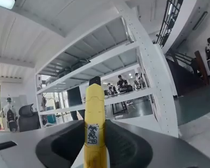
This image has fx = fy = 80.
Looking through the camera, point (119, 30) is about 108.6 centimeters away.
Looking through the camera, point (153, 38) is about 623.9 centimeters away.
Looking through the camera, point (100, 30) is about 95.5 centimeters away.
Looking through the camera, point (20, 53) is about 177.6 centimeters away.
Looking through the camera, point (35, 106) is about 367.2 centimeters away.
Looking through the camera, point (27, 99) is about 331.1 centimeters away.
